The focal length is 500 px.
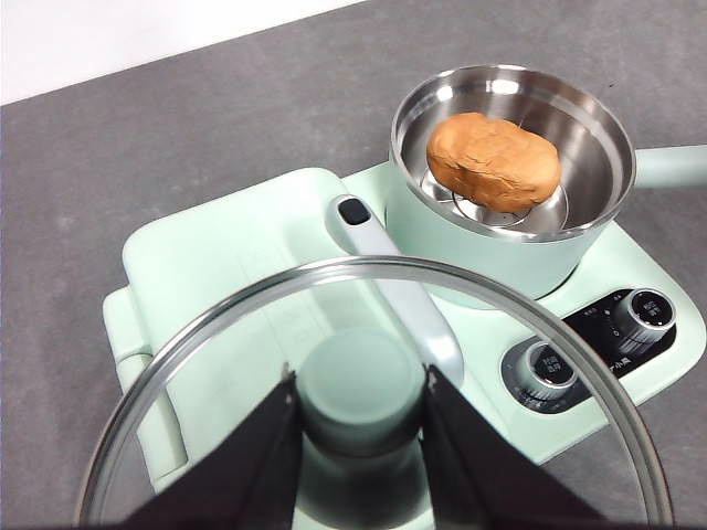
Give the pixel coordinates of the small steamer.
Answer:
(519,220)

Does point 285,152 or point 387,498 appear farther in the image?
point 285,152

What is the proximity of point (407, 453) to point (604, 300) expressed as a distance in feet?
0.98

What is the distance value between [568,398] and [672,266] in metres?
0.21

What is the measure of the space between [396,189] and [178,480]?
27.2 cm

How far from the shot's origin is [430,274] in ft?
0.60

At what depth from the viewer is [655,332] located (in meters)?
0.33

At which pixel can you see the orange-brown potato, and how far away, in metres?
[492,161], 0.330 metres

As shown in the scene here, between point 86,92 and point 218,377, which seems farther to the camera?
point 86,92

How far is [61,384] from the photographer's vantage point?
37.7 cm

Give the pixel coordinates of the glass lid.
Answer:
[365, 388]

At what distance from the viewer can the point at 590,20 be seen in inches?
25.98

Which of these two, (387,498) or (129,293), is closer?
(387,498)

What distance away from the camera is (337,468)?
0.354 feet

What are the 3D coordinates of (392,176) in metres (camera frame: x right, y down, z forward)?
(0.021, -0.060, 0.334)

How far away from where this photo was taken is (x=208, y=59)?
0.60 metres

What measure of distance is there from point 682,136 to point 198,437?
0.56m

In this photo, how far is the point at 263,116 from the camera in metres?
0.55

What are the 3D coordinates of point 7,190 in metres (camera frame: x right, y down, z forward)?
(-0.340, -0.072, 0.482)

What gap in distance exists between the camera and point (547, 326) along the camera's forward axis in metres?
0.17
